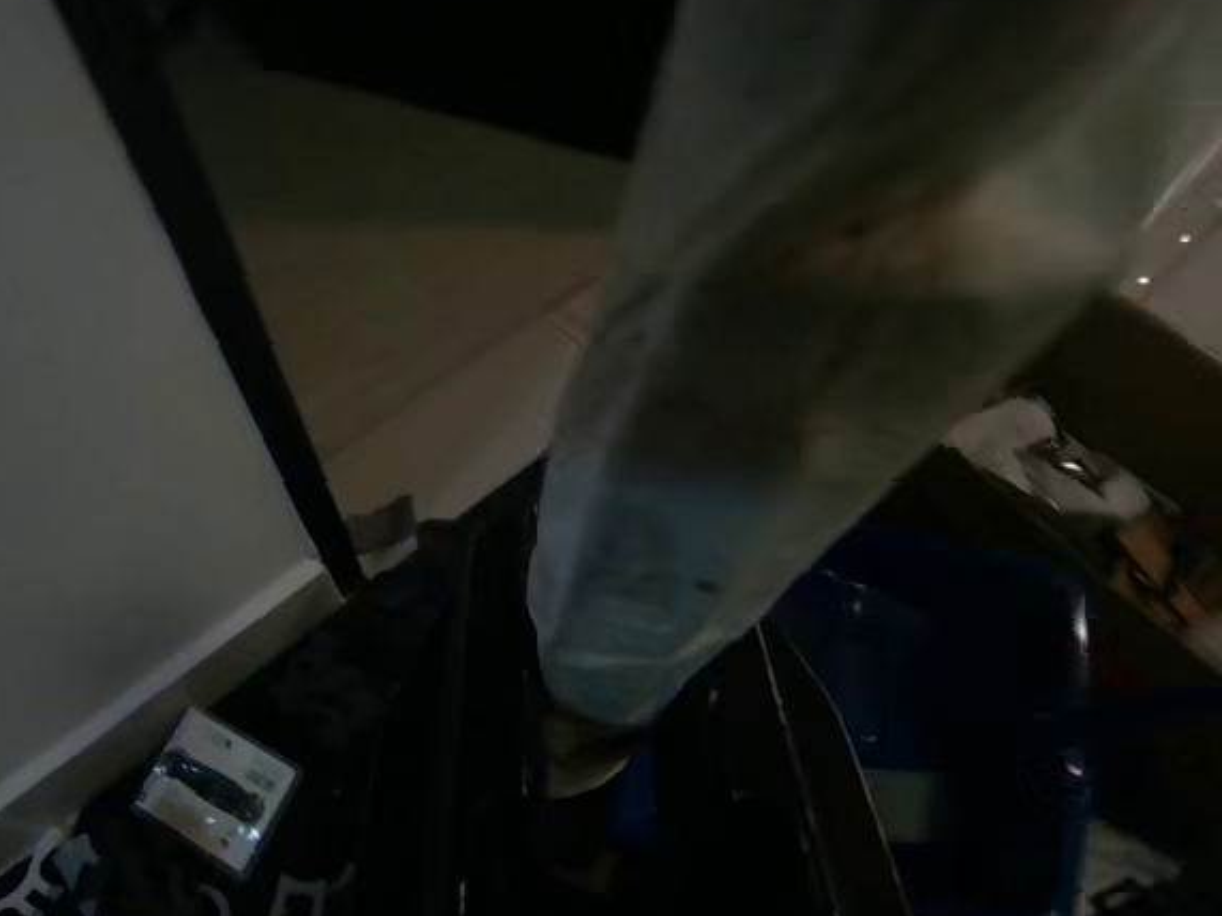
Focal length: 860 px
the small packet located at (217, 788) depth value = 61.9 cm.
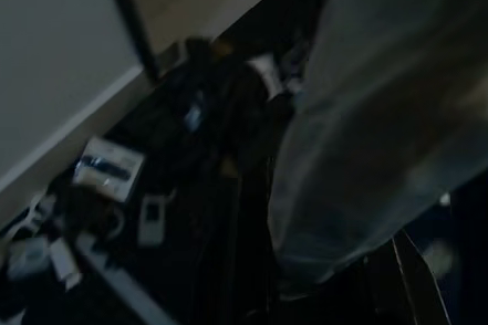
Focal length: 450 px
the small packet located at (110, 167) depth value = 72.4 cm.
